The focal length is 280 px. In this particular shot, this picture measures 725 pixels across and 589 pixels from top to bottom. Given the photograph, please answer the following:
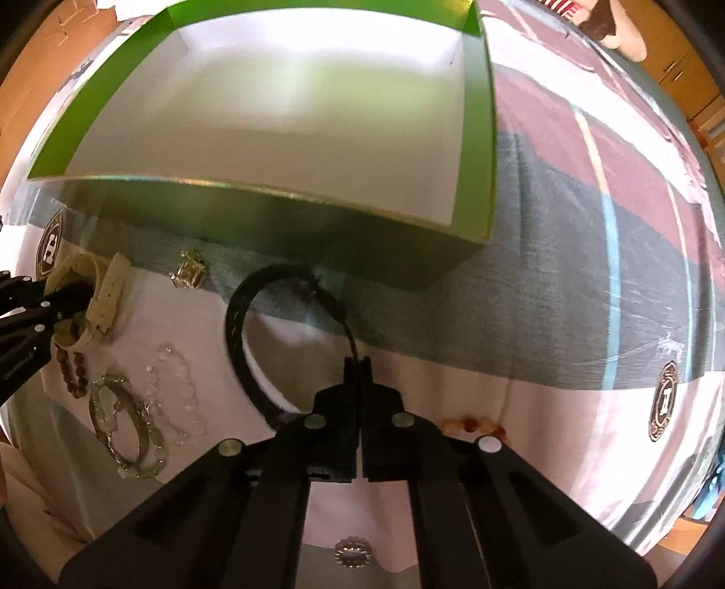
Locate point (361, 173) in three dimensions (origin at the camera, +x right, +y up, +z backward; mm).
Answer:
(2, 66, -142)

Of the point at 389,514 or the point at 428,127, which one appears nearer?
the point at 389,514

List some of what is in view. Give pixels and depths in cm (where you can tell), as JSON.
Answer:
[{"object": "green box", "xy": [268, 212], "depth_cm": 7.8}, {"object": "black band", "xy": [239, 326]}]

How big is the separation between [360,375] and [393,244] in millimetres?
54

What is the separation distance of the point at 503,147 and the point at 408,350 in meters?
0.147

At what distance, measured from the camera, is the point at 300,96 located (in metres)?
0.151

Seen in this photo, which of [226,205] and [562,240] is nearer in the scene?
[226,205]

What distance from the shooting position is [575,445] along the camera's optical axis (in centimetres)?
12.1

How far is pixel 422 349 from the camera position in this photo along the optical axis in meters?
0.130

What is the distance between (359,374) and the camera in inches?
4.26

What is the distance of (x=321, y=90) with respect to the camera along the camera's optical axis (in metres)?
0.152

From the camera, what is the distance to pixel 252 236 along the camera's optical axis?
10.8 cm

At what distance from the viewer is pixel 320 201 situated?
65mm

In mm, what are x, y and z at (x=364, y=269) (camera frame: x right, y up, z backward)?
(3, 11, -117)

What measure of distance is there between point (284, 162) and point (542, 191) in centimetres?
16.3

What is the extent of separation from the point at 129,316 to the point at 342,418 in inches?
5.62

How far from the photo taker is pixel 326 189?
0.140 m

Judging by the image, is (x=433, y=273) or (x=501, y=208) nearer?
(x=433, y=273)
